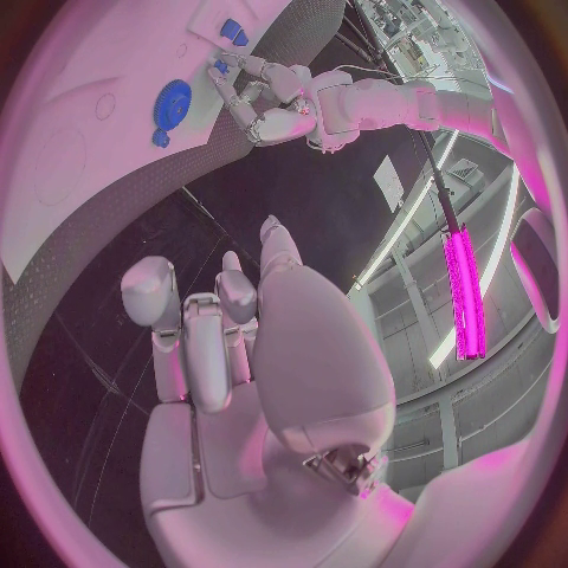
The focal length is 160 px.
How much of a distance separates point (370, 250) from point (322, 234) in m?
0.404

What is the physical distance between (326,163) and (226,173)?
586mm

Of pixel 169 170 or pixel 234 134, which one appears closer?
pixel 169 170

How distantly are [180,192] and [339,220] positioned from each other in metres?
0.992

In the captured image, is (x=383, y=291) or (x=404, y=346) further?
(x=383, y=291)

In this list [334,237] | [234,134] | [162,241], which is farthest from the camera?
[334,237]

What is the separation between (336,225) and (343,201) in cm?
13.3

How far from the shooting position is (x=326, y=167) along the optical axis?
844 millimetres

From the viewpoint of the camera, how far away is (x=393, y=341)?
2.075 m

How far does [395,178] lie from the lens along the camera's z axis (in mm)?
872

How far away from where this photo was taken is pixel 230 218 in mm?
926

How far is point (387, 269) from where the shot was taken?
2.433m

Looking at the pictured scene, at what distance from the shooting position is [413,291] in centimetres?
171.2

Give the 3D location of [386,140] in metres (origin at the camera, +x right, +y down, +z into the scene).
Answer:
(0.725, -0.774, 0.769)

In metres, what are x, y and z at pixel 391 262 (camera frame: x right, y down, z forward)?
(1.983, -0.306, 2.417)

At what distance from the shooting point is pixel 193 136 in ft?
0.783

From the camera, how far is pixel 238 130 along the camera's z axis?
0.399m

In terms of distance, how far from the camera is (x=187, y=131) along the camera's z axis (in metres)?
0.213

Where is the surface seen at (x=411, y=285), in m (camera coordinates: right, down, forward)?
(1.828, 0.023, 1.771)

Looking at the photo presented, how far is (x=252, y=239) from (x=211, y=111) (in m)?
0.746

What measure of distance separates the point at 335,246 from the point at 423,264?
7.265 ft

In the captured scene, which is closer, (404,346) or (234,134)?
(234,134)

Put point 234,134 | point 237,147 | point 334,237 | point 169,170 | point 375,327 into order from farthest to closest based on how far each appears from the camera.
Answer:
point 375,327 → point 334,237 → point 237,147 → point 234,134 → point 169,170
